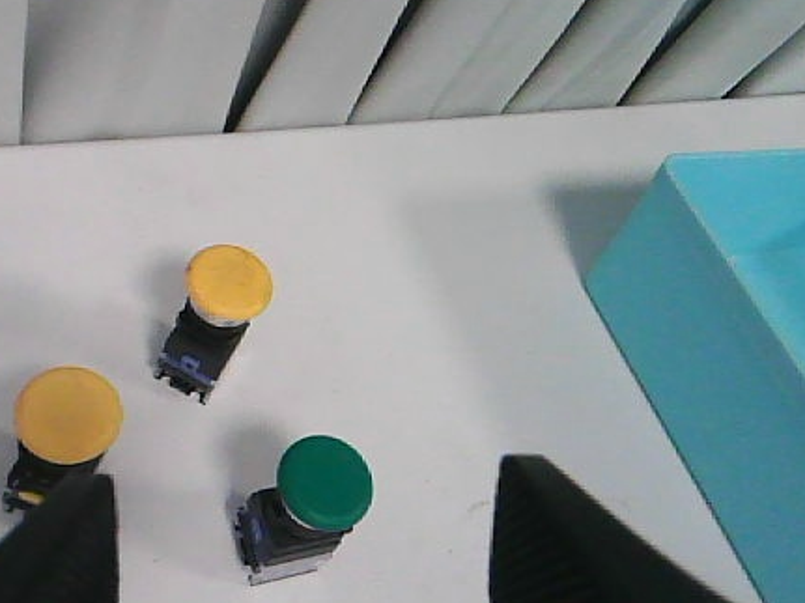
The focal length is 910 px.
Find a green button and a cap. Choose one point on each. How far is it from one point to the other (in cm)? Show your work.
Green button: pixel (325, 488), depth ≈ 34.4 cm
Cap: pixel (68, 413), depth ≈ 33.7 cm
Difference across the image ≈ 9.9 cm
Depth difference = 34.4 − 33.7 = 0.7 cm
Straight-line distance = √(difference across the image² + depth difference²) = √(9.9² + 0.7²) = 9.9 cm
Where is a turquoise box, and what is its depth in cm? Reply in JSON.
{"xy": [794, 465], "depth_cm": 43.4}
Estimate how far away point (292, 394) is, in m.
0.46
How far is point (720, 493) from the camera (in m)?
0.48
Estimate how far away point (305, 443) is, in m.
0.35
